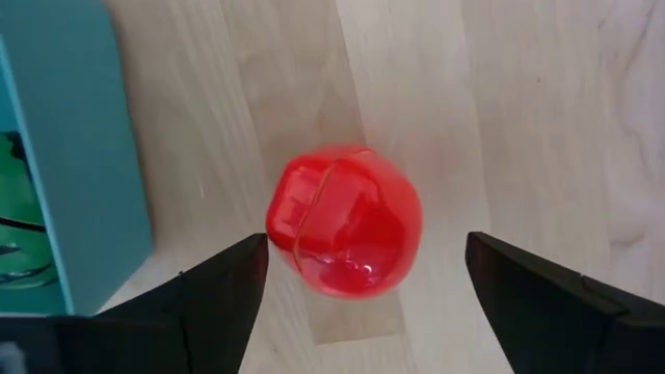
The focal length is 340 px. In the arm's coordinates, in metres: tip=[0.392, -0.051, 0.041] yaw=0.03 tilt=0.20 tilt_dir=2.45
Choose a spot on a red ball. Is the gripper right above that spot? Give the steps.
Red ball: at (344, 222)
Where the gripper would land: (366, 245)
Error right in the picture ≈ -0.007 m
Error up in the picture ≈ 0.010 m
Picture right, in the arm's axes = (cos(yaw), sin(yaw)) = (cos(0.03), sin(0.03)) = (1.000, 0.030)
Picture up, in the arm's axes = (-sin(yaw), cos(yaw)) = (-0.030, 1.000)
Move = error right × picture right + error up × picture up = -0.007 × (1.000, 0.030) + 0.010 × (-0.030, 1.000) = (-0.007, 0.010) m
Target = tip + move = (0.392, -0.051) + (-0.007, 0.010) = (0.385, -0.041) m
Distance to move = √((-0.007)² + 0.010²) = 0.012 m
Lined up (within 0.02 m)? 0.012 < 0.02, so yes
